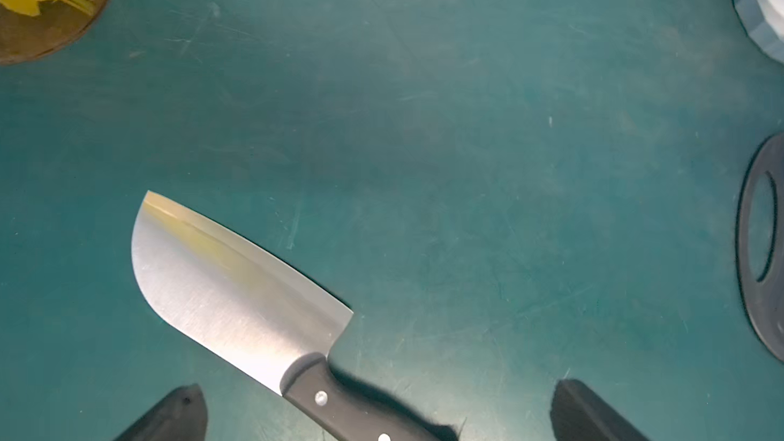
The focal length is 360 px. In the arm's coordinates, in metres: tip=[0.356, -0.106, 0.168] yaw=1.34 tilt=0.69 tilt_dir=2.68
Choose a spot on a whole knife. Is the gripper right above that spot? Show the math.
Whole knife: at (217, 285)
Spot straight below the gripper: (337, 305)
Gap right in the image ≈ -0.077 m
Gap up in the image ≈ 0.014 m
Image right, in the arm's axes = (cos(yaw), sin(yaw)) = (cos(1.34), sin(1.34)) = (0.229, 0.973)
Image up, in the arm's axes = (-sin(yaw), cos(yaw)) = (-0.973, 0.229)
Move = gap right × image right + gap up × image up = -0.077 × (0.229, 0.973) + 0.014 × (-0.973, 0.229) = (-0.031, -0.072) m
New position = tip + move = (0.356, -0.106) + (-0.031, -0.072) = (0.325, -0.178) m
Distance to move = √((-0.031)² + (-0.072)²) = 0.078 m
Lined up (within 0.02 m)? 0.078 ≥ 0.02, so no
